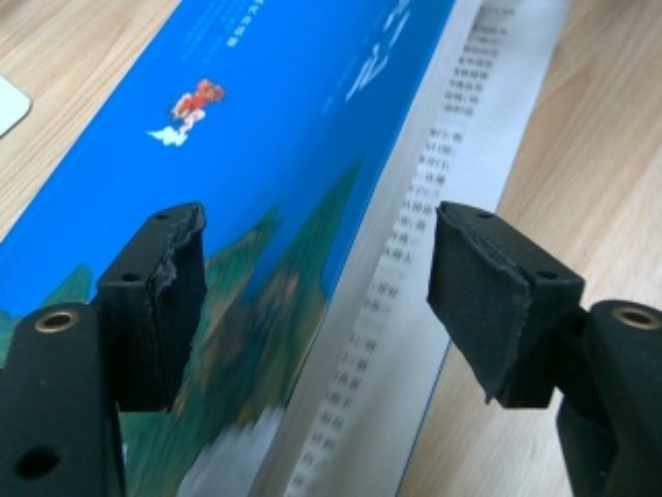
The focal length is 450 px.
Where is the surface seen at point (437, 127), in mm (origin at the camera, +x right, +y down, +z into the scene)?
(45, -52, 198)

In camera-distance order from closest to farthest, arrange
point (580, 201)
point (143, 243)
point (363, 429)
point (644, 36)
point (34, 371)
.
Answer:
point (34, 371) → point (143, 243) → point (363, 429) → point (580, 201) → point (644, 36)

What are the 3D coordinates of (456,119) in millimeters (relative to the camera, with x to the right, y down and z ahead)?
(53, -56, 199)

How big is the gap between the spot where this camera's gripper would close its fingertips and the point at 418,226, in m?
0.077

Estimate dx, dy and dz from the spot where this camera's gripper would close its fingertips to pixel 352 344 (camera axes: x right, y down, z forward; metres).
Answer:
(0.008, 0.033, 0.052)

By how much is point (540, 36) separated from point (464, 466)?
7.36 inches

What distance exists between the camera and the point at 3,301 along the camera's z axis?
16.0cm

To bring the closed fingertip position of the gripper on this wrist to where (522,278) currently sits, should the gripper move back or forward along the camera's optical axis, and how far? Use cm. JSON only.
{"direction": "back", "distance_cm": 3.5}

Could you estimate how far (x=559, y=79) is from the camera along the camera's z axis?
203mm

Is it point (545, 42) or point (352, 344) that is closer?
point (352, 344)

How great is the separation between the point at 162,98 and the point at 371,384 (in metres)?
0.142

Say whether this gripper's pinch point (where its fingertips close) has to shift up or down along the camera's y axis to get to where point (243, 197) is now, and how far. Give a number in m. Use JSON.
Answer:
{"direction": "up", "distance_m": 0.020}

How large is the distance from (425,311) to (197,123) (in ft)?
0.375

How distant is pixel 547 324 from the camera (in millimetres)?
76

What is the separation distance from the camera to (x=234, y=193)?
16.1cm

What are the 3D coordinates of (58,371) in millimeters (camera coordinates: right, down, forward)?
(-38, 17, 59)

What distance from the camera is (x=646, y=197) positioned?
175 millimetres

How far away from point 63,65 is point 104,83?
3.7 cm

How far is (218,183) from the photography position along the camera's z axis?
0.163 metres

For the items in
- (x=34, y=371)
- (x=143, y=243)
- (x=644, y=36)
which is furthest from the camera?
(x=644, y=36)

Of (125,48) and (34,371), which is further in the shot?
(125,48)

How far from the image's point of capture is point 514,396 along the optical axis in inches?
3.23

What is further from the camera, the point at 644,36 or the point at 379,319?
the point at 644,36

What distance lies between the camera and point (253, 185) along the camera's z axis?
0.161 m

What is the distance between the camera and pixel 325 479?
5.77 inches

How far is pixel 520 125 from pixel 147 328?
176 mm
